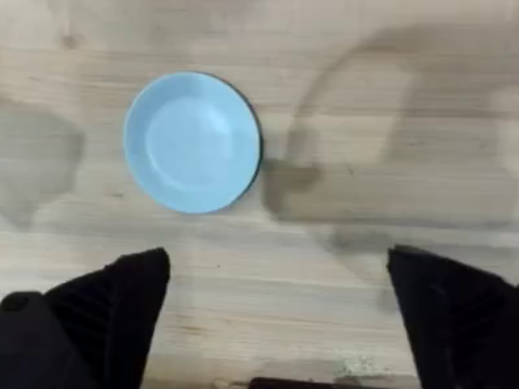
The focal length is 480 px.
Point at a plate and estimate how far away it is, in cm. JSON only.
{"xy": [193, 136], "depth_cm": 39.2}
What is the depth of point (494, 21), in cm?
34.3
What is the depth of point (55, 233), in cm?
44.0
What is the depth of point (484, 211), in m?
0.380
